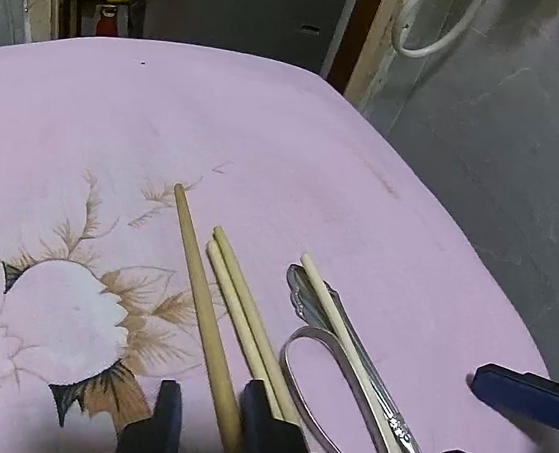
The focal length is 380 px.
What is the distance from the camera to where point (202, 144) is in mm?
207

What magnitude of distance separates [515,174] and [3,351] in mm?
823

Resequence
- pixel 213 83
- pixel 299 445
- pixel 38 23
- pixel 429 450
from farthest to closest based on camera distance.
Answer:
pixel 38 23 > pixel 213 83 > pixel 429 450 > pixel 299 445

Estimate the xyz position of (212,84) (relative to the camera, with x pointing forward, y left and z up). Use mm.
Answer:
(266, 45, 108)

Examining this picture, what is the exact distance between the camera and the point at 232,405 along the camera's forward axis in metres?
0.11

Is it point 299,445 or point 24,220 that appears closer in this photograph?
point 299,445

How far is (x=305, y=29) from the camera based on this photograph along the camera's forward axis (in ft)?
3.56

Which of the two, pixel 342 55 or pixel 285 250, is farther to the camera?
pixel 342 55

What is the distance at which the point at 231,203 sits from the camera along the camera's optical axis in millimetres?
180

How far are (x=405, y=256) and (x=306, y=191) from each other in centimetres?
6.4

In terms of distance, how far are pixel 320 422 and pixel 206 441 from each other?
41 millimetres

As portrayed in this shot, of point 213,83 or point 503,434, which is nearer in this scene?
point 503,434

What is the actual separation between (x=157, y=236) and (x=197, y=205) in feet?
0.09

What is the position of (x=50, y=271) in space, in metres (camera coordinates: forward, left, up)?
(0.121, 0.085, -0.015)

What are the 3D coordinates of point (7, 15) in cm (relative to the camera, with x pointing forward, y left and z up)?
(43.0, 41.2, 38.4)

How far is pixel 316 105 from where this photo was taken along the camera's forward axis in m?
0.30

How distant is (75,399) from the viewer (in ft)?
0.31

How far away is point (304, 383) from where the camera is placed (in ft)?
0.42

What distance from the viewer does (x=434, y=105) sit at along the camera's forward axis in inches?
32.46

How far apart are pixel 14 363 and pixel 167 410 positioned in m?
0.06

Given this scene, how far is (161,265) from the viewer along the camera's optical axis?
0.14 meters

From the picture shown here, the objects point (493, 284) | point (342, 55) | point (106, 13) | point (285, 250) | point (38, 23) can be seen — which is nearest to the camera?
point (285, 250)

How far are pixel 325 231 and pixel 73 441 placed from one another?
5.73 inches
